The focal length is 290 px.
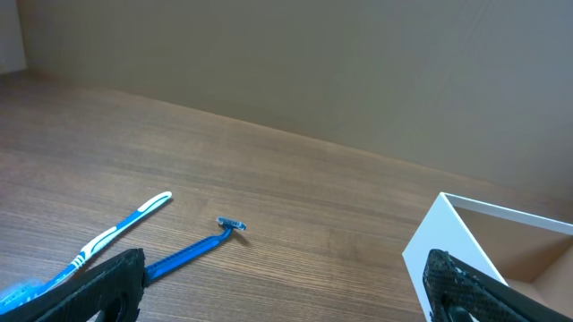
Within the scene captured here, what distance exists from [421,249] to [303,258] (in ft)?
0.46

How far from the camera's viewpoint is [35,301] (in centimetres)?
6.1

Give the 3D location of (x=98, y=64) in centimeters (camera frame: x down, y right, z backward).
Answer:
(-19.8, -38.3, -58.6)

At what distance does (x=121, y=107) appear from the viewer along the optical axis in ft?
1.79

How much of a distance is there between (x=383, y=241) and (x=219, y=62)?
43.9 centimetres

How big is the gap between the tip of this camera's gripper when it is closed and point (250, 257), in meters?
0.23

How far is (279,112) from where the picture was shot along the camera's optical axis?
0.61m

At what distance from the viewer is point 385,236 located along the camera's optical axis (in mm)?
403

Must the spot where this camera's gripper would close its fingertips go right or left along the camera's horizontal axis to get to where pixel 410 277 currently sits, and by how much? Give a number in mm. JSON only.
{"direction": "right", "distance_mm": 149}

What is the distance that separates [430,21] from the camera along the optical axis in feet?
1.68

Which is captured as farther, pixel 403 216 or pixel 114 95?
pixel 114 95

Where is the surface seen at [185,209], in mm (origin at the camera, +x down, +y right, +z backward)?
(59, -124, -355)

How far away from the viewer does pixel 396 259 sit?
367mm

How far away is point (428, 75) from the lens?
558 millimetres

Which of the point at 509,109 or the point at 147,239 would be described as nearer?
the point at 147,239

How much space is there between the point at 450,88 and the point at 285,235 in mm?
452

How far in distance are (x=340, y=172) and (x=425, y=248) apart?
0.747 feet

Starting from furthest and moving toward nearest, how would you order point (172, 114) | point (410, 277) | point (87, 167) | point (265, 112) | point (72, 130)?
point (265, 112) > point (172, 114) > point (72, 130) > point (87, 167) > point (410, 277)

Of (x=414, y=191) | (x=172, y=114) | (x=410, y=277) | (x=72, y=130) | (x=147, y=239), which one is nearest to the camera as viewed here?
(x=147, y=239)

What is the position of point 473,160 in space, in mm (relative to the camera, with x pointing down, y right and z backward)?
(-3, 414, -641)

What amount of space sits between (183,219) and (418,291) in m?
0.28

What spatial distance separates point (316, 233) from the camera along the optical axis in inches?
14.81

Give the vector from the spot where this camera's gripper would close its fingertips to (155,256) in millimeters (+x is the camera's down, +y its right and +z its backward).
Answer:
(61, -131, -193)

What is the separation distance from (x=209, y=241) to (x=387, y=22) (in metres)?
0.47

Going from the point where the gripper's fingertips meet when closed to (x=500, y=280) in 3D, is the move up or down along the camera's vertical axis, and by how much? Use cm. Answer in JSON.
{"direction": "down", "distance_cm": 5.9}

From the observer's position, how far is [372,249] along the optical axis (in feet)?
1.22

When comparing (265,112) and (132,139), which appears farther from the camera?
(265,112)
